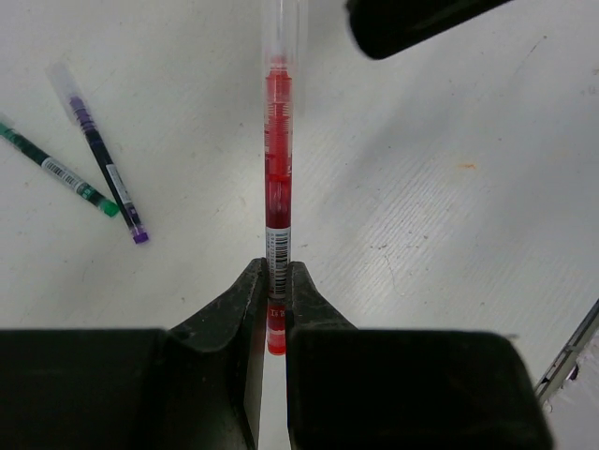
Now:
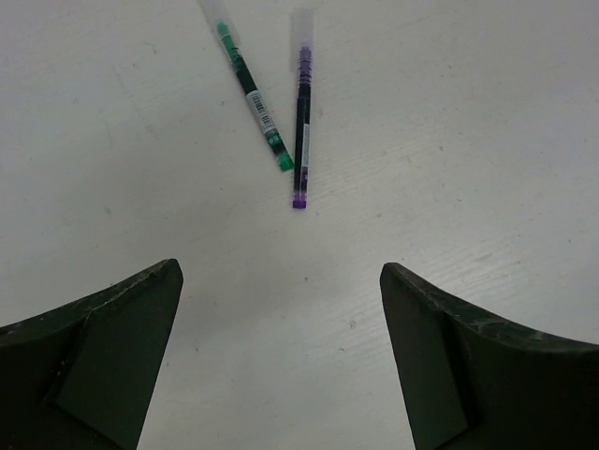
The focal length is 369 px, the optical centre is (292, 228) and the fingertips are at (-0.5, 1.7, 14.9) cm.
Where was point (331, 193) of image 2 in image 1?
[166, 213]
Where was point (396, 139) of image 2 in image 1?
[198, 137]
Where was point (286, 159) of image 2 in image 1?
[108, 204]
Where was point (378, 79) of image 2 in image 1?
[155, 93]
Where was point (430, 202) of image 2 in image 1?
[254, 176]
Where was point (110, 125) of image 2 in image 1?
out of view
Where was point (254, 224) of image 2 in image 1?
[111, 276]
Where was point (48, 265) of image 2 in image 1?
out of view
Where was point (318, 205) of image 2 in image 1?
[160, 229]
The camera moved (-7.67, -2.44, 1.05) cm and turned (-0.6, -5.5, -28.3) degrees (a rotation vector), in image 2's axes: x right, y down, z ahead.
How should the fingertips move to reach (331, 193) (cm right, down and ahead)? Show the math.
Same point in image 1: (166, 213)
Lens distortion: small
Corrected for the turn = (166, 213) rotated by (0.6, 5.5, 28.3) degrees = (225, 162)
Shift in x = 225 − 331 = -106 px
Pixels from centre = 225 − 292 = -67 px
Depth = (focal length × move right − pixels from centre × move ahead) ÷ shift = (369 × (-7.67) − (-67) × 1.05) ÷ (-106) = (-2830.23 − (-70.35)) ÷ (-106) = -2759.88 ÷ (-106) = 26.0 cm
Right of the camera = (x − centre x) × depth ÷ focal length = (331 − 292) × 26.0 ÷ 369 = 2.7 cm
Down from the camera = (y − centre y) × depth ÷ focal length = (193 − 228) × 26.0 ÷ 369 = -2.5 cm
Offset = (right, down, depth) − fingertips = (2.7, -2.5, 26.0) − (-0.5, 1.7, 14.9) = (3.2, -4.2, 11.1) cm
Would the fingertips close on that exact spot? no
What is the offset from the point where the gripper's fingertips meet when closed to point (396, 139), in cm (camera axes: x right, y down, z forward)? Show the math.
Same point in image 1: (198, 137)
Lens distortion: small
Corrected for the turn = (198, 137) rotated by (0.6, 5.5, 28.3) degrees = (288, 109)
Shift in x = 288 − 396 = -108 px
Pixels from centre = 288 − 292 = -4 px
Depth = (focal length × move right − pixels from centre × move ahead) ÷ shift = (369 × (-7.67) − (-4) × 1.05) ÷ (-108) = (-2830.23 − (-4.2)) ÷ (-108) = -2826.03 ÷ (-108) = 26.2 cm
Right of the camera = (x − centre x) × depth ÷ focal length = (396 − 292) × 26.2 ÷ 369 = 7.4 cm
Down from the camera = (y − centre y) × depth ÷ focal length = (139 − 228) × 26.2 ÷ 369 = -6.3 cm
Offset = (right, down, depth) − fingertips = (7.4, -6.3, 26.2) − (-0.5, 1.7, 14.9) = (7.9, -8.0, 11.3) cm
Would the fingertips close on that exact spot? no
